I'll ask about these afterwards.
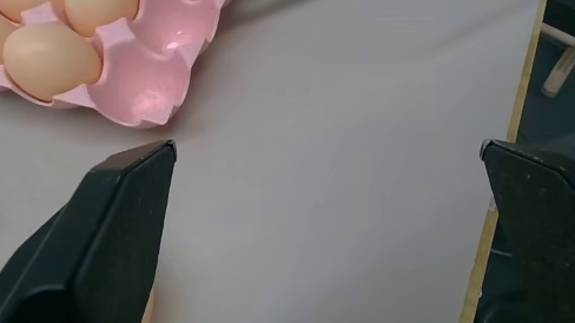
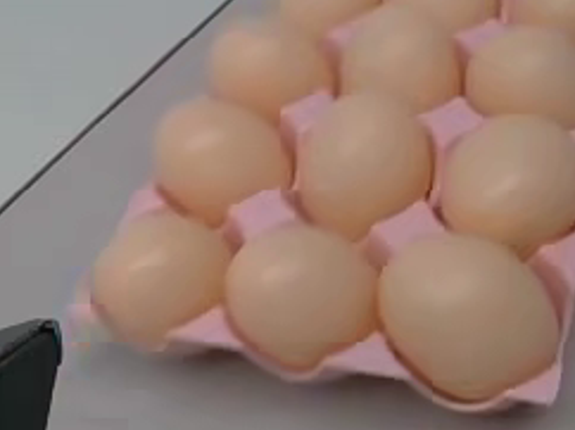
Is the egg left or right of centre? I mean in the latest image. right
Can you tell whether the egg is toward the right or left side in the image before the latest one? left
